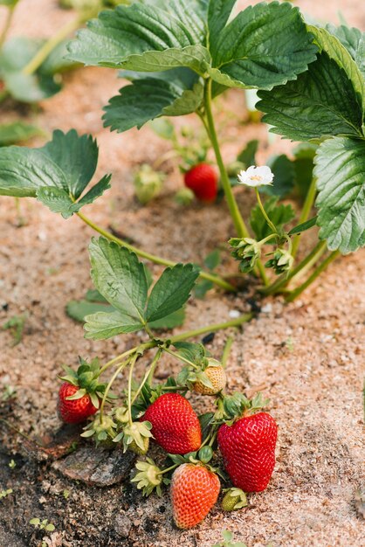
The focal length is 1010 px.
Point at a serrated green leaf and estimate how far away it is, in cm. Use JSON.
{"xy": [151, 102], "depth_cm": 56.3}
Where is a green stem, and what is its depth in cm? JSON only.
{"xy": [153, 256], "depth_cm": 58.4}
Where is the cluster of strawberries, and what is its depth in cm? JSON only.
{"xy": [191, 443], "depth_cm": 50.2}
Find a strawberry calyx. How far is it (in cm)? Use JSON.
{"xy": [86, 381], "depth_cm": 51.4}
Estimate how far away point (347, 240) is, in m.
0.491
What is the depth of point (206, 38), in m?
0.536
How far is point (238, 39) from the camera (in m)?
0.523
